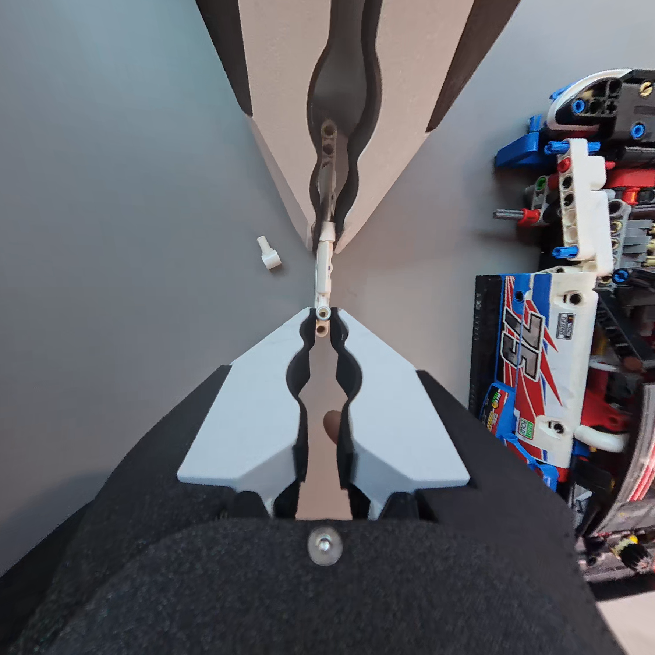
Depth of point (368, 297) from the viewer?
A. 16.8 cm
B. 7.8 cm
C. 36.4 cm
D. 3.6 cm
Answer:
A
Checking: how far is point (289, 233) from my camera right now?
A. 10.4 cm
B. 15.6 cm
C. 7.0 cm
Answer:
B
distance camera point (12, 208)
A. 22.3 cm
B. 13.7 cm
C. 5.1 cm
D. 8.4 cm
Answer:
B
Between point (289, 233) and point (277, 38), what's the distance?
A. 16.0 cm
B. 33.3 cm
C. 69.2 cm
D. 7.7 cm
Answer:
D
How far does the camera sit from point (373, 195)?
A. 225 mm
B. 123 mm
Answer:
B
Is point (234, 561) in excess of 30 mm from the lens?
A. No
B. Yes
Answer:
B
